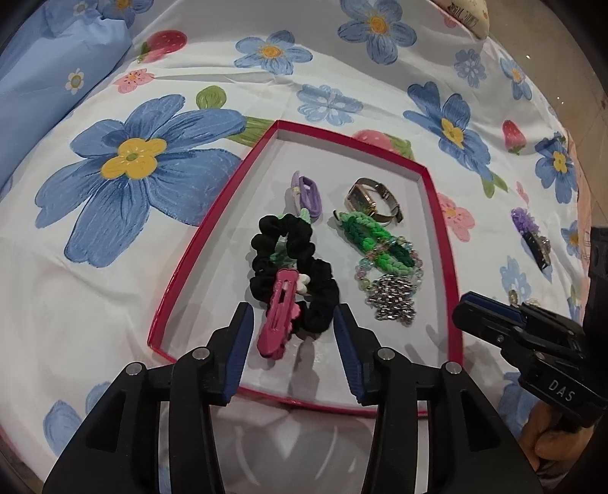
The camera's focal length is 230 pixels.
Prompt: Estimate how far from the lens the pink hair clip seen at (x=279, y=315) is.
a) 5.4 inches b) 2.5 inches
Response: a)

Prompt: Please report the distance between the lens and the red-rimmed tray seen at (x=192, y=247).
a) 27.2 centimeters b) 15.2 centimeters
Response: b)

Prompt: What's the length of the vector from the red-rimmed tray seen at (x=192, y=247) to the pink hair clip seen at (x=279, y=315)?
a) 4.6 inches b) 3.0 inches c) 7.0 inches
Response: b)

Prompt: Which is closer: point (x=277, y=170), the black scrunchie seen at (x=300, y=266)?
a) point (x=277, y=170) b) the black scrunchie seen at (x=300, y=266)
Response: b)

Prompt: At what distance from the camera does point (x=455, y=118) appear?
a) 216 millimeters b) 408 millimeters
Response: b)

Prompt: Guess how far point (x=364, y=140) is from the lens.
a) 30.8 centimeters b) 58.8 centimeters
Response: a)

